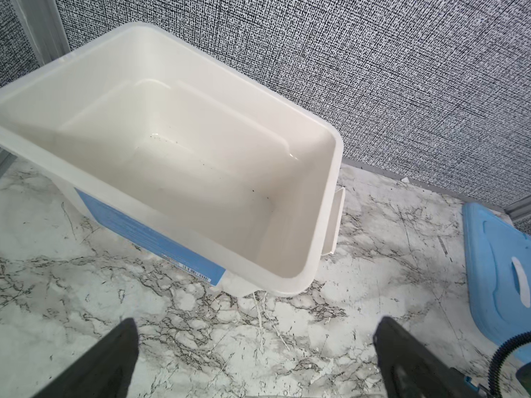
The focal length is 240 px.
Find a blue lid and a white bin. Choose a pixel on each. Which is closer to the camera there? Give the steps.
Blue lid: at (517, 301), depth ≈ 49.7 cm
White bin: at (177, 151), depth ≈ 44.9 cm
Depths: 44.9 < 49.7
Closer: white bin
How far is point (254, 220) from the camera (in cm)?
42.6
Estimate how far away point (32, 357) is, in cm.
26.2
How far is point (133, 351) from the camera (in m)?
0.09
